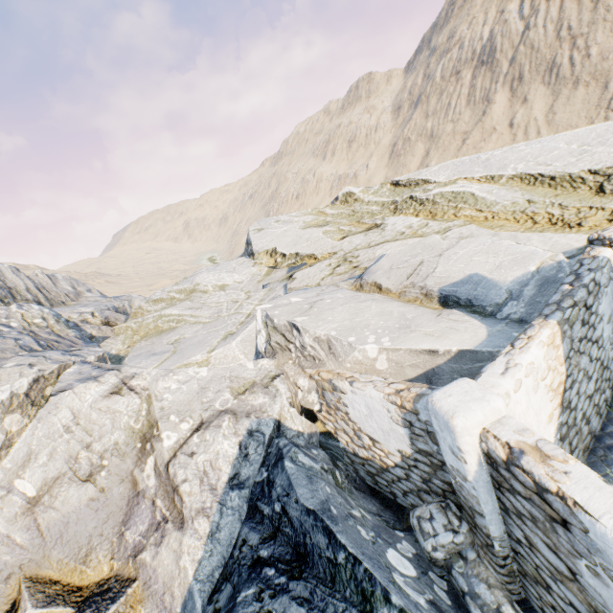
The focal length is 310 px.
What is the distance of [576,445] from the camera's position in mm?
5441

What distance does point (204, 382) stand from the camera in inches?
259

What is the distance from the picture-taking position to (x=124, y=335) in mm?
15344

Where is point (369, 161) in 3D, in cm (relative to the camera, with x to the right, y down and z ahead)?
(1297, -3000, 6338)

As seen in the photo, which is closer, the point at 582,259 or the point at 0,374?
the point at 582,259

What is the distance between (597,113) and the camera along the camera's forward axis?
30375mm

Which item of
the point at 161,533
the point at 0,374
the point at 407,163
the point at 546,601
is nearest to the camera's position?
the point at 546,601

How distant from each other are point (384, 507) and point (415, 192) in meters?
11.7

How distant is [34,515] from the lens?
5.45m

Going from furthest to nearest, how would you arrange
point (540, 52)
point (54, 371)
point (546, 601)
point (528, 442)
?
point (540, 52)
point (54, 371)
point (546, 601)
point (528, 442)

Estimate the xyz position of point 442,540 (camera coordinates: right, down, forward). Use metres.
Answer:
(1.92, 3.32, 4.34)

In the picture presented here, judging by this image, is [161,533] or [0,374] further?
[0,374]

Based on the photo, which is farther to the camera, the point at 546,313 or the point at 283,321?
the point at 283,321

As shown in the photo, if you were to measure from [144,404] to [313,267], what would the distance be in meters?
7.71

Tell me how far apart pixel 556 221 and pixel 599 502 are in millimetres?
10711

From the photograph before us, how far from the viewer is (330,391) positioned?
20.5 feet

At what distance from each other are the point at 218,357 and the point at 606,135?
1560 cm

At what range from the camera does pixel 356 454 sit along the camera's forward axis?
6.73 metres

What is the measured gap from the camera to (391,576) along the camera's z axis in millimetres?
3771

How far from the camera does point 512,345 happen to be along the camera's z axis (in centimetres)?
473

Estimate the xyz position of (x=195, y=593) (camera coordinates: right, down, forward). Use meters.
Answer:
(-1.56, 4.05, 4.33)

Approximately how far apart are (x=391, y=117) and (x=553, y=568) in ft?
272

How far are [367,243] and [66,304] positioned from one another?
68.6ft
